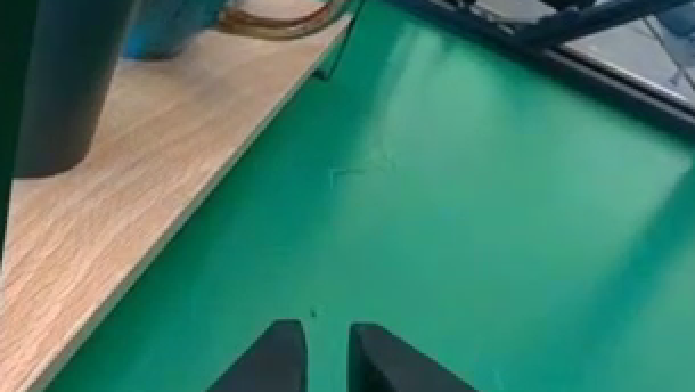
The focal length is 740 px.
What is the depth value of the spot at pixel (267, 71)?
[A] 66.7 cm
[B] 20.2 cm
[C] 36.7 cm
C
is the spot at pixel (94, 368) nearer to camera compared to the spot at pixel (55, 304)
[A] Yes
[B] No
B
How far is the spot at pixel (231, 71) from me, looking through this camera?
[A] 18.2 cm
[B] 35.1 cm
B
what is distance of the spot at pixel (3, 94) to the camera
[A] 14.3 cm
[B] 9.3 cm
B
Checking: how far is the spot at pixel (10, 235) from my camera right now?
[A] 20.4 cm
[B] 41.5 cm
A
